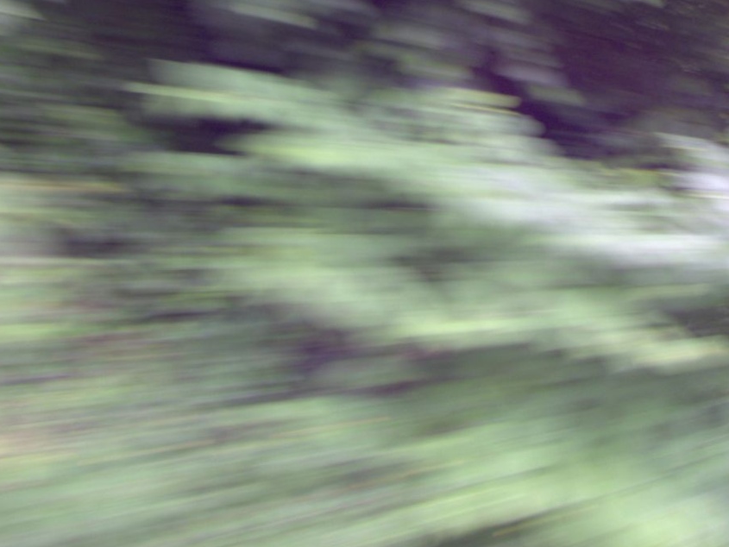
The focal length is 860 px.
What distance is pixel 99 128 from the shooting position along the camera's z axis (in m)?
4.64

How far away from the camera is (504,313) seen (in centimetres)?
369

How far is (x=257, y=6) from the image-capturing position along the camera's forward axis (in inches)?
138

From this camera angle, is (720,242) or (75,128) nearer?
(720,242)

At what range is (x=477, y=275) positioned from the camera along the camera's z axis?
2640 millimetres

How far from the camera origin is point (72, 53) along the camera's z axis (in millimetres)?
4626

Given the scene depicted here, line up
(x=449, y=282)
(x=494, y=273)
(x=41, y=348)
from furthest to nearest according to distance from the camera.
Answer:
(x=41, y=348), (x=449, y=282), (x=494, y=273)

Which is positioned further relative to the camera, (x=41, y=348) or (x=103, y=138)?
(x=103, y=138)

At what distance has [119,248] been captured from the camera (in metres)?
4.87

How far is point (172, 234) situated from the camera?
425 cm

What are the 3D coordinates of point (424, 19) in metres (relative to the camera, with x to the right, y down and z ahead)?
(0.29, -1.17, 4.04)

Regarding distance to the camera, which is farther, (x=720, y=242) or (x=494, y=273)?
(x=494, y=273)

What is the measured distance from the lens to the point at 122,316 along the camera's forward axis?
4.35 m

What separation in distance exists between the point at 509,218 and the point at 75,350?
229 centimetres

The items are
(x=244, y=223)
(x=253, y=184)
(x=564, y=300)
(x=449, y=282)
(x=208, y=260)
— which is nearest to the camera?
(x=449, y=282)

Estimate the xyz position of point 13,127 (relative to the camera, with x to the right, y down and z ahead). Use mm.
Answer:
(-1707, -695, 4342)

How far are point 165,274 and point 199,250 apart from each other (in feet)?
1.14

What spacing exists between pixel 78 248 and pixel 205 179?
144 cm

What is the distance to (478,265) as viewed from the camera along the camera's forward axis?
9.21 feet

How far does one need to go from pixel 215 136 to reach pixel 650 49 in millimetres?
3024

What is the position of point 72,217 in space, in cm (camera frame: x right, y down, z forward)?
(-135, -26, 411)

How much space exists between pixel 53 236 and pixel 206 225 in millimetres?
709

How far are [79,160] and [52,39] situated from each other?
0.76 meters
